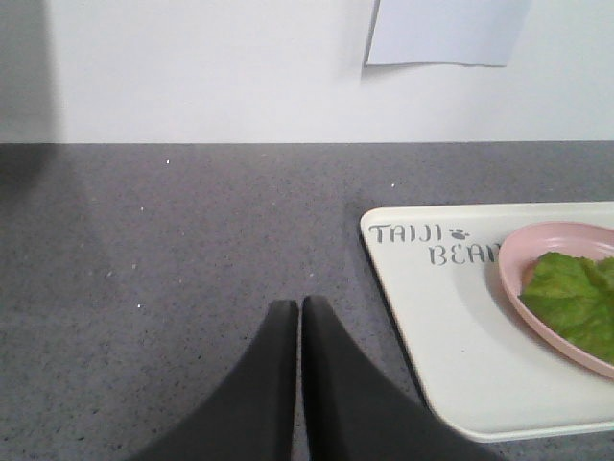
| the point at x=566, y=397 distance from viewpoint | 34.8 centimeters. |
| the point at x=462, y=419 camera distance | 33.0 centimeters. |
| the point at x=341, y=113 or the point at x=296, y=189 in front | The point at x=296, y=189. |
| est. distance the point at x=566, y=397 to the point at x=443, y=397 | 9.1 centimeters. |
